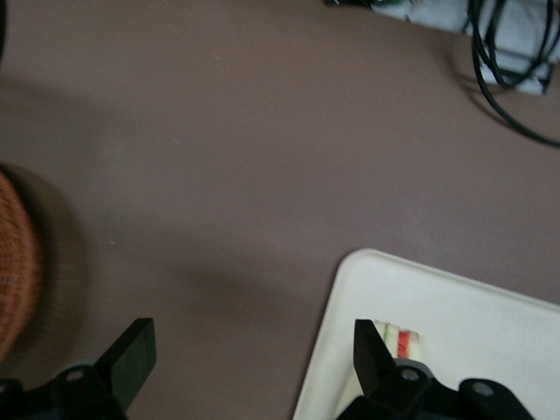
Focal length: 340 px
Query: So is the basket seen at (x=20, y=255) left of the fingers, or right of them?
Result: Easy: left.
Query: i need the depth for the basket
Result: Looks like 0.345 metres.
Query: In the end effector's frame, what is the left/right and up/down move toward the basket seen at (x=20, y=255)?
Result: Move the gripper 0.255 metres to the left and 0.020 metres down.
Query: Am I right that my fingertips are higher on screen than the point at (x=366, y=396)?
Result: Yes.
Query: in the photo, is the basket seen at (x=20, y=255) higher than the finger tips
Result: Yes.
